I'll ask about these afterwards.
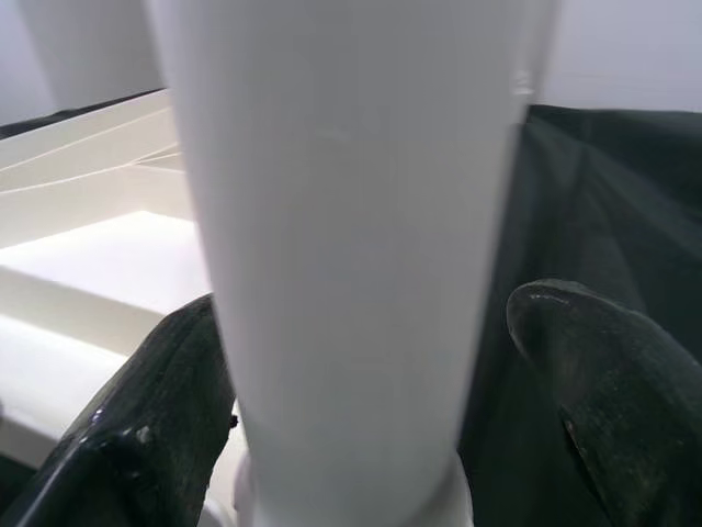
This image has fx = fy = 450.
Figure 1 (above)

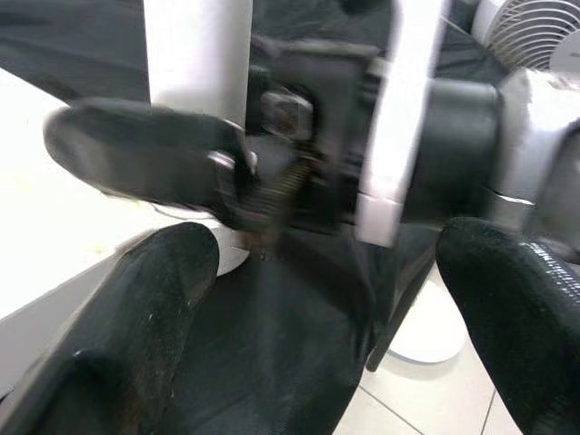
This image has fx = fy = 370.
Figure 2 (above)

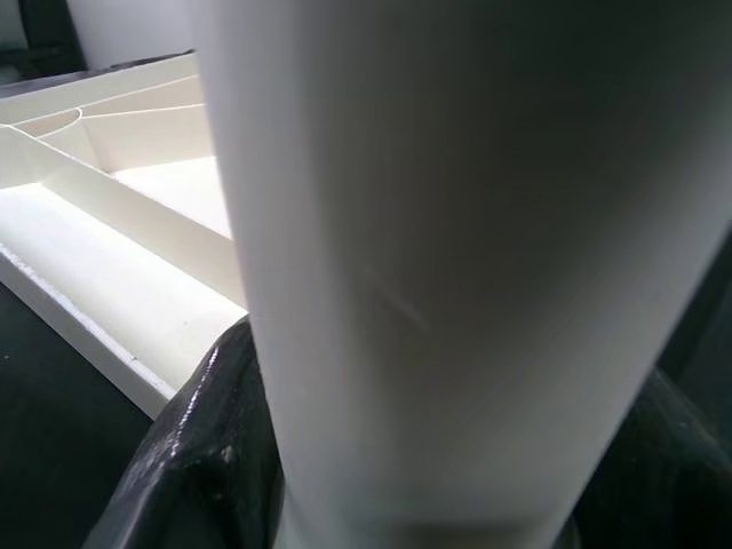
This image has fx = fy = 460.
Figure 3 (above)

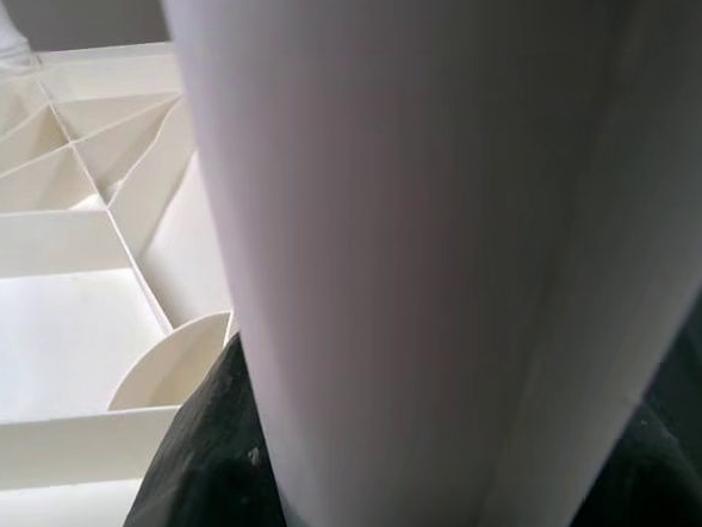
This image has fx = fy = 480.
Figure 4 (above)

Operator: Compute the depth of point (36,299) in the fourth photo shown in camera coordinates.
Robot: 20.0 centimeters, roughly.
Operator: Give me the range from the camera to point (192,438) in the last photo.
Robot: Roughly 6.0 centimeters from the viewpoint.
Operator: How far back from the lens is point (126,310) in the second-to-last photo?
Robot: I'd estimate 14.7 centimeters.
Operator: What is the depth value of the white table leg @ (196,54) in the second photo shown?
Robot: It's about 10.9 centimeters away.
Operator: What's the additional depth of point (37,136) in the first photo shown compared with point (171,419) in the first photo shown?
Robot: Looks like 28.0 centimeters.
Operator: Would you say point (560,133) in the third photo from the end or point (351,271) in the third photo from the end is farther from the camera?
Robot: I think point (351,271) in the third photo from the end.
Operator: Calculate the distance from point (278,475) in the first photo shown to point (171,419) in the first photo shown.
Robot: About 2.3 centimeters apart.
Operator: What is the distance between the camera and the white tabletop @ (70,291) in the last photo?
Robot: Somewhere near 20.1 centimeters.
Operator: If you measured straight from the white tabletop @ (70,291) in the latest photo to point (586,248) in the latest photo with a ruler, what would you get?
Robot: Roughly 20.9 centimeters.
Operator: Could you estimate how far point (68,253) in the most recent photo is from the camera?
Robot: 20.6 centimeters or so.
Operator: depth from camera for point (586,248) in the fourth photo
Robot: Roughly 4.9 centimeters.
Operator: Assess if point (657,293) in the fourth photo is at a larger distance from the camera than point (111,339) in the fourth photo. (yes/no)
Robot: No.
